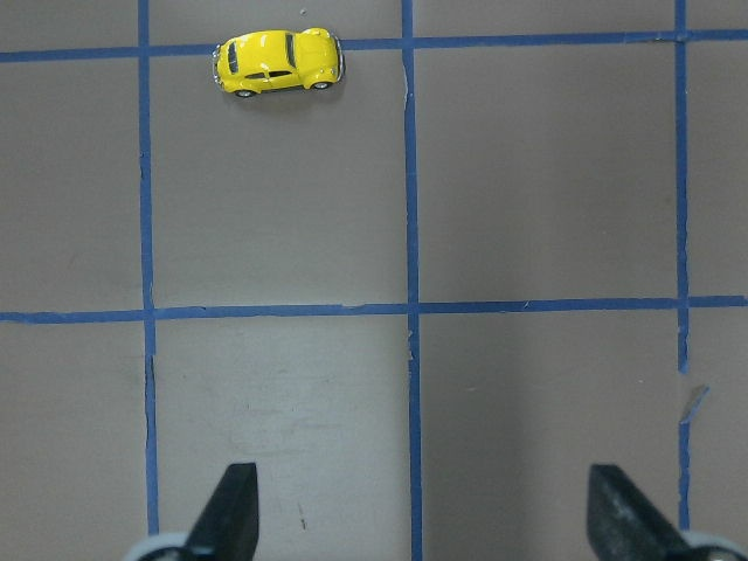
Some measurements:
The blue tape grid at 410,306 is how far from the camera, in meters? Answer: About 0.491 meters.
